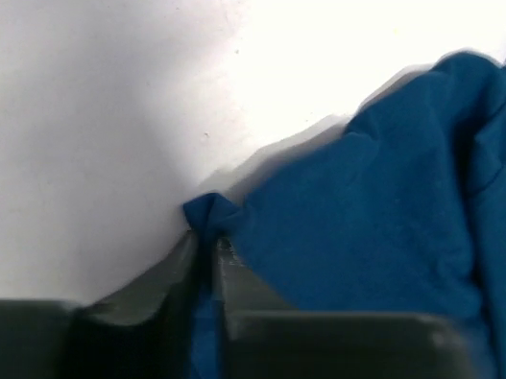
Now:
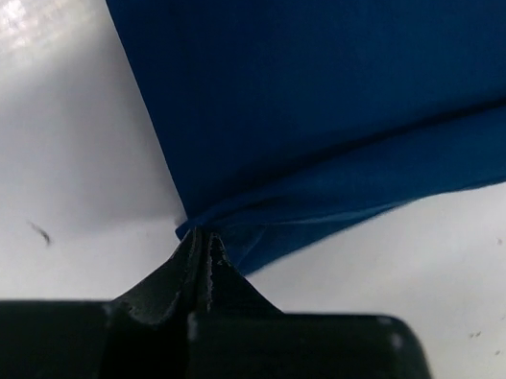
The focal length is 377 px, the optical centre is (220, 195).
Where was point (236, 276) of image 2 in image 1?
on the gripper
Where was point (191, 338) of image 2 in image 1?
on the gripper
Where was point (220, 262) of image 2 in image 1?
on the gripper
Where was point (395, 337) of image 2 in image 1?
on the gripper
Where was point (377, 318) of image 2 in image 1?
on the gripper
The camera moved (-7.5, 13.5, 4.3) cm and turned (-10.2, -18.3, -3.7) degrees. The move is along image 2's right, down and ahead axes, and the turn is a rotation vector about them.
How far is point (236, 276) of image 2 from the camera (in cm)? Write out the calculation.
Match in image 1: it moves with the camera, so can't triangulate
Depth by eye ≈ 9.7 cm
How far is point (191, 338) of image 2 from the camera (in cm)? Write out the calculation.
Match in image 1: it moves with the camera, so can't triangulate
Depth by eye ≈ 3.3 cm
